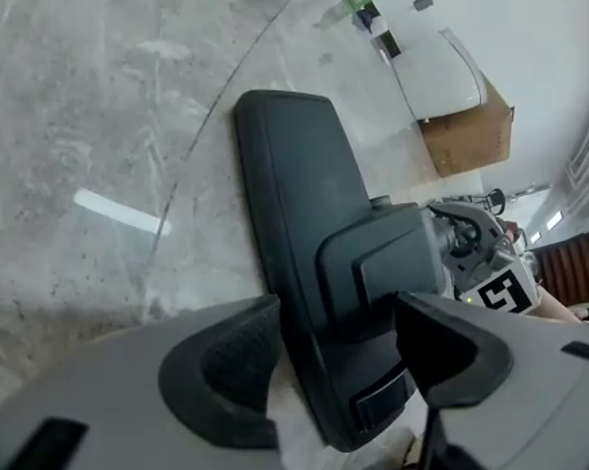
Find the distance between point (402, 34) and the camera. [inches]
39.0 inches

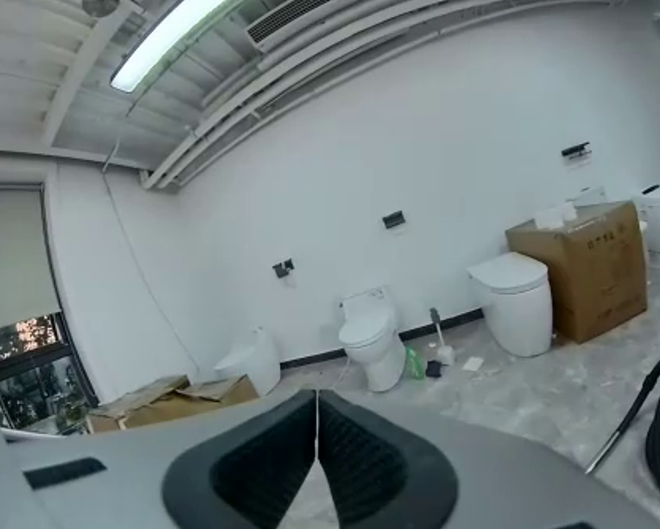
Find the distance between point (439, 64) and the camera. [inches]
67.0 inches

